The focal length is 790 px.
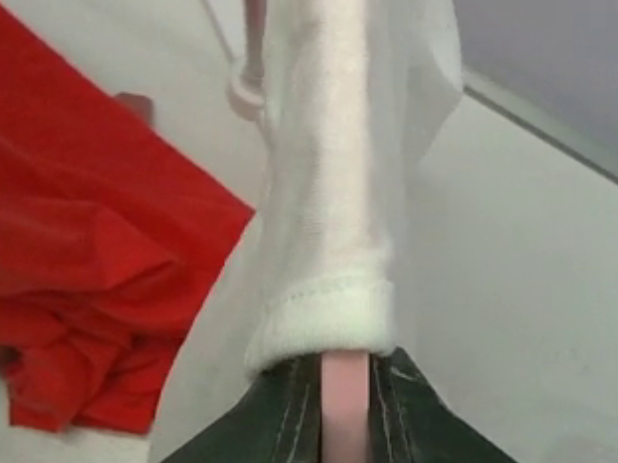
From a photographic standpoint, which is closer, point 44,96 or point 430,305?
point 44,96

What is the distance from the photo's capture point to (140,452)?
58.1 centimetres

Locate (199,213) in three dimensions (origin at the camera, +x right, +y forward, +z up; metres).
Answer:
(-0.083, 0.602, 0.013)

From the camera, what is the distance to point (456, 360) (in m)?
0.637

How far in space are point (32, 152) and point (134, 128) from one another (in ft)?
0.282

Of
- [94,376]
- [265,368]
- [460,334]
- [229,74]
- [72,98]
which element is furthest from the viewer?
[229,74]

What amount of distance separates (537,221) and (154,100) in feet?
1.171

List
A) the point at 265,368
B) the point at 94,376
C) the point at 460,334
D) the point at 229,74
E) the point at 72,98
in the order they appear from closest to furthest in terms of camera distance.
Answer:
the point at 265,368 < the point at 94,376 < the point at 72,98 < the point at 460,334 < the point at 229,74

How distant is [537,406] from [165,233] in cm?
32.8

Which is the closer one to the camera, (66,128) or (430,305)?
(66,128)

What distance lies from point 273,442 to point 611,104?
681mm

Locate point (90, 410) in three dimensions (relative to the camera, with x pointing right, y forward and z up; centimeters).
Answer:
(-15.6, 56.4, -12.8)

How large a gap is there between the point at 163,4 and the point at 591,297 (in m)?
0.470

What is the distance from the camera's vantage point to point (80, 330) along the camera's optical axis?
53.6cm

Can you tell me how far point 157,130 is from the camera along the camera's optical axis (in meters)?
0.684

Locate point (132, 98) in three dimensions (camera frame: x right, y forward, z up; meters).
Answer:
(-0.151, 0.682, 0.114)

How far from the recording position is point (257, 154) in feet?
2.254

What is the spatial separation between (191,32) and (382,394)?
0.662 meters

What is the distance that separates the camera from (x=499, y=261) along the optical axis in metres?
0.676

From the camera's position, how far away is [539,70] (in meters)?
0.713

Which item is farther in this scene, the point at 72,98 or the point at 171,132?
the point at 171,132

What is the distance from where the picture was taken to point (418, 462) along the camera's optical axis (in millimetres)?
84

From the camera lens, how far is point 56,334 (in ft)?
1.713
